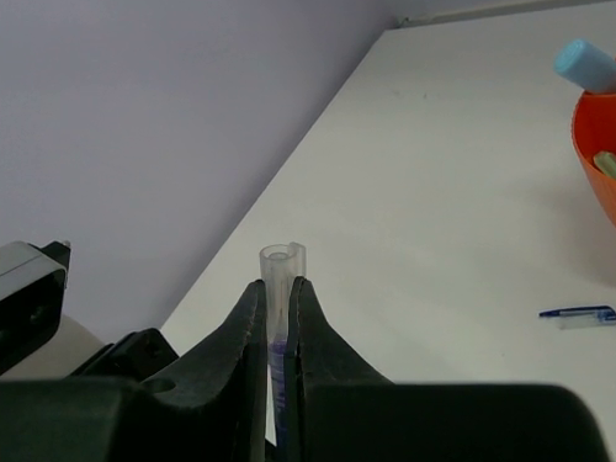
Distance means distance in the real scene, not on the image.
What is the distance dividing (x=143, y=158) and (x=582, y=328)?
53.4cm

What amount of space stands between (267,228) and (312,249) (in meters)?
0.11

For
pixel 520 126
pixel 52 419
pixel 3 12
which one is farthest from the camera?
pixel 3 12

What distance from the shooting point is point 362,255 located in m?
0.52

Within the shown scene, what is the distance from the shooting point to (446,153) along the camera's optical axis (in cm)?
52.8

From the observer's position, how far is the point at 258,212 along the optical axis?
69.9cm

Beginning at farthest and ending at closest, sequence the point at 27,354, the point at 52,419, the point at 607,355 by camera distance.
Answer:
1. the point at 607,355
2. the point at 27,354
3. the point at 52,419

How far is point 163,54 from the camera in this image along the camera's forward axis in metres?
0.62

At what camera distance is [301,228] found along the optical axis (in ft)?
2.01

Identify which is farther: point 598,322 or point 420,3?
point 420,3

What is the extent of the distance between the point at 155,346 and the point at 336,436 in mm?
202

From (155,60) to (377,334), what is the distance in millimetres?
441

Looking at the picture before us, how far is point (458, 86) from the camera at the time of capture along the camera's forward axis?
58.6 cm

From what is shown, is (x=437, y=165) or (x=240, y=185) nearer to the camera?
(x=437, y=165)

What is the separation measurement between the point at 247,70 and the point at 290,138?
0.12 m

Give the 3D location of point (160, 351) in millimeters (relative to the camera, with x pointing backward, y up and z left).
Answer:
(-217, -54, 66)

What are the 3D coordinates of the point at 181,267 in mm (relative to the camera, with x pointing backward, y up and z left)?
(-709, -54, 185)

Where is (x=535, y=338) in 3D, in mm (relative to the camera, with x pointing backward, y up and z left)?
(-354, -78, -165)

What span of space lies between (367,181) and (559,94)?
0.22 metres

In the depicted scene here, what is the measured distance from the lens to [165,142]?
0.65 m

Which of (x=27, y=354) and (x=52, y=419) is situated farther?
(x=27, y=354)

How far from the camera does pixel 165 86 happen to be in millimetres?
633

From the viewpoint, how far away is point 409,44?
717mm
